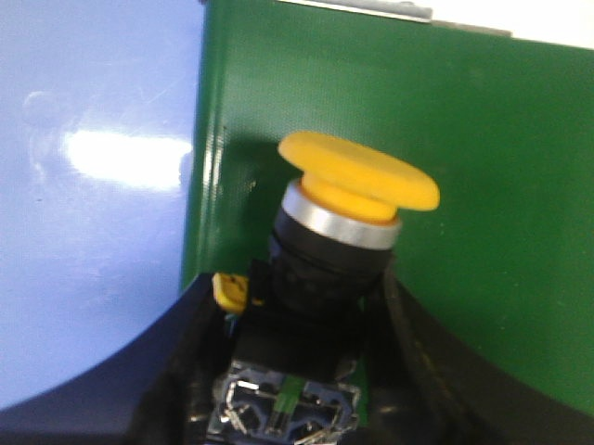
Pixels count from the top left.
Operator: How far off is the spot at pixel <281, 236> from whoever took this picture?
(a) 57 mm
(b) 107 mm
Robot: (b)
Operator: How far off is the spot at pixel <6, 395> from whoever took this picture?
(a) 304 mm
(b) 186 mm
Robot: (b)
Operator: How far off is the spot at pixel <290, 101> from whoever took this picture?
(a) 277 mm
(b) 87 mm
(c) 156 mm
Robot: (c)
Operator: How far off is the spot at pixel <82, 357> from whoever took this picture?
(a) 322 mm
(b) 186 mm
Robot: (b)
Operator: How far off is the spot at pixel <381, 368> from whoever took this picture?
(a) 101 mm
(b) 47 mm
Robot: (a)
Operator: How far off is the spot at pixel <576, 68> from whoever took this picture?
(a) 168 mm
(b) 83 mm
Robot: (a)
